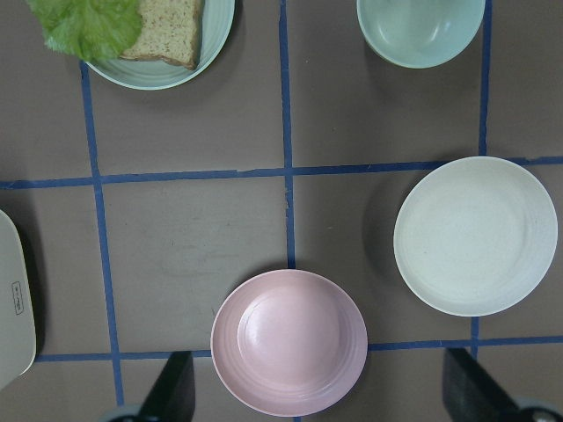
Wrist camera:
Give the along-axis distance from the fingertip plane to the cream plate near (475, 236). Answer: 14.1 inches
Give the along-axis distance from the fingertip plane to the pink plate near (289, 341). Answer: 14.7 inches
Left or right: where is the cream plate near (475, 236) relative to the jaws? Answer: right
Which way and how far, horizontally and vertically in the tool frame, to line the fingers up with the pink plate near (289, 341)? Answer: 0.2 inches left, 6.2 inches down
